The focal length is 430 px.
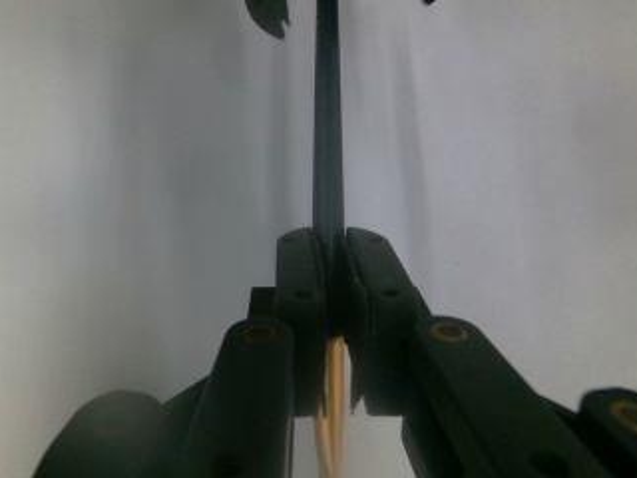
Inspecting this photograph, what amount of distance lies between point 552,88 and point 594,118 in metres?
0.019

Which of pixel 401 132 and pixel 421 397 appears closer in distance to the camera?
pixel 421 397

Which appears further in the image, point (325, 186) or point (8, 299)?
point (8, 299)

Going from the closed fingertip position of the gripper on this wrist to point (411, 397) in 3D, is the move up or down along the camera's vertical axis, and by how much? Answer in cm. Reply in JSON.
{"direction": "down", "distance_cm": 2.1}

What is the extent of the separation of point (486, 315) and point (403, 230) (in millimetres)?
45

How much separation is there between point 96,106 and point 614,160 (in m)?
0.198

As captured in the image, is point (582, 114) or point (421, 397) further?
point (582, 114)

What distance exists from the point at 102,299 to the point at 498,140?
0.533ft

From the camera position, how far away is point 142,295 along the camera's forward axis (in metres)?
0.161

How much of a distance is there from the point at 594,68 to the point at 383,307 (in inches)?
6.06

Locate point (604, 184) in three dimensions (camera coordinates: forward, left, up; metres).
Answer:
(0.169, -0.107, 0.021)

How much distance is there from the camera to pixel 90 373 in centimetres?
15.9

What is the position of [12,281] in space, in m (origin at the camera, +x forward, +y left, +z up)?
(0.159, 0.118, -0.017)

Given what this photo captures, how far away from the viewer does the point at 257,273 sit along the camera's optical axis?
0.534 ft

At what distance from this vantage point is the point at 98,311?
160mm

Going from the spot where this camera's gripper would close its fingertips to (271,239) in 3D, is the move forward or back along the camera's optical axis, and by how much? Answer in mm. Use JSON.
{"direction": "forward", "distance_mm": 51}

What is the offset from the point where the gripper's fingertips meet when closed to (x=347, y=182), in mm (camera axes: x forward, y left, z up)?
(52, -9, 28)

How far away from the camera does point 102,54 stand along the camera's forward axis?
0.163 m

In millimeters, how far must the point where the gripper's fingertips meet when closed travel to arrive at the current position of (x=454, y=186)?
78

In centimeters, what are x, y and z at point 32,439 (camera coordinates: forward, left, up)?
(15.8, 10.9, -7.7)

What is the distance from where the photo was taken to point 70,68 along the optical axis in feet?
0.531

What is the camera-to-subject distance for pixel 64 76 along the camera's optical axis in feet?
0.531

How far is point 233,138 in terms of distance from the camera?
0.164m

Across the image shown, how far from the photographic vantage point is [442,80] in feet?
0.549

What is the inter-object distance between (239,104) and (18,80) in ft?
0.288
